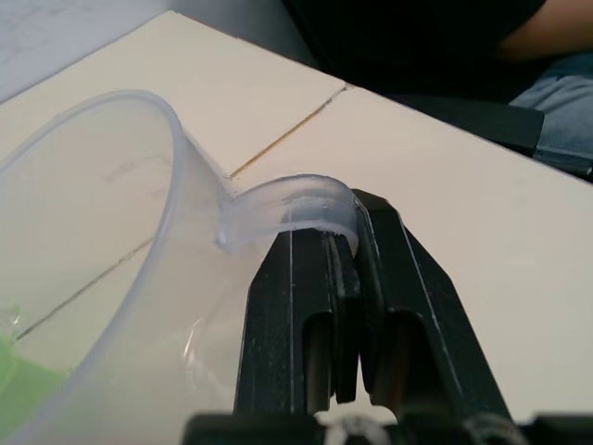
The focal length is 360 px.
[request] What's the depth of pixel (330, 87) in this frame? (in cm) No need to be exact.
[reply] 36
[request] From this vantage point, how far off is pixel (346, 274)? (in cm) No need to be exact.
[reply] 6
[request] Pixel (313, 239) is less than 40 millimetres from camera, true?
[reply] No
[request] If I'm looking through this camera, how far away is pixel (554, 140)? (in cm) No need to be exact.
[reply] 50
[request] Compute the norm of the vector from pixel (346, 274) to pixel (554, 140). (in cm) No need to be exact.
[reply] 58
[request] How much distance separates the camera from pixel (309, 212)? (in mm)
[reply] 74
